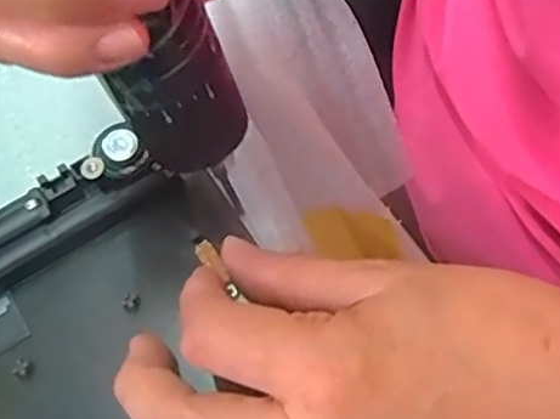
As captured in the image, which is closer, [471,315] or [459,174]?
[471,315]

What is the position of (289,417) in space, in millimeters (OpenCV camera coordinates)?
(3, 55, 187)

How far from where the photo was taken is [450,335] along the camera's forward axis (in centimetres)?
18.2

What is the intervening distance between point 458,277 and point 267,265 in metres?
0.065

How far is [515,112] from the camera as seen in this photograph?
11.12 inches

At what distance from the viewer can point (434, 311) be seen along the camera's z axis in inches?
7.36

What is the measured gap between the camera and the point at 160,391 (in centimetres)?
20.5

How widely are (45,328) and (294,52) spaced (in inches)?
5.79

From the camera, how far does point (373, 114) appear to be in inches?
11.92

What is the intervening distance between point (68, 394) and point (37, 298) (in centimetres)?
3.7

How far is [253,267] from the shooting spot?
23.4 cm

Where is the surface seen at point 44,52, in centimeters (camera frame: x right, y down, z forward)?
(-5.5, -3.7, 16.5)

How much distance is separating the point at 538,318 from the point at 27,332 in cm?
17.2

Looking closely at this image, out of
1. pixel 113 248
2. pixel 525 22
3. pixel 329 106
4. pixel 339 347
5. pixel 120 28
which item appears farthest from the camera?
pixel 329 106

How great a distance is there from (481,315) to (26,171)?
184 millimetres

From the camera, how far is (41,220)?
0.838ft

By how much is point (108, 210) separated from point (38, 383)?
0.063 m

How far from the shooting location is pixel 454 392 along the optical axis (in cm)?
17.8

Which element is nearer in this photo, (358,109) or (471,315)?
(471,315)

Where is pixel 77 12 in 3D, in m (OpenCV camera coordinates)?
(-0.043, -0.042, 0.150)

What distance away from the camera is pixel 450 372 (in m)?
0.179

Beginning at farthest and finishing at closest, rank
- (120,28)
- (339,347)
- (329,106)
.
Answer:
(329,106) → (339,347) → (120,28)
